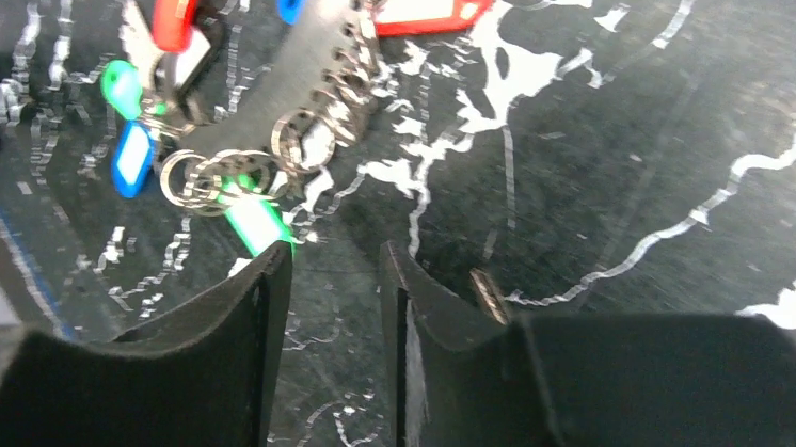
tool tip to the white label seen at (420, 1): 3 in.
